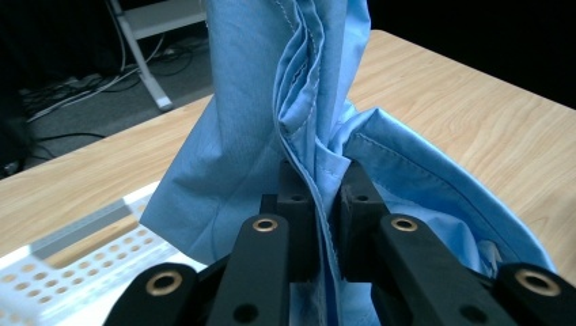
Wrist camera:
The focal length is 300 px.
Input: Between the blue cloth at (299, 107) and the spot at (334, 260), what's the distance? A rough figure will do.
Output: 5 cm.
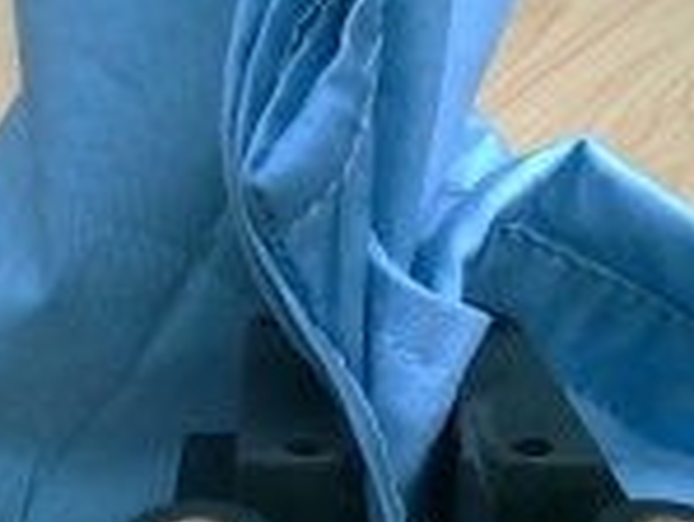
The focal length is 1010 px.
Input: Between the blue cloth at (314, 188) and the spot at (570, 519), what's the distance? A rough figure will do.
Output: 4 cm.
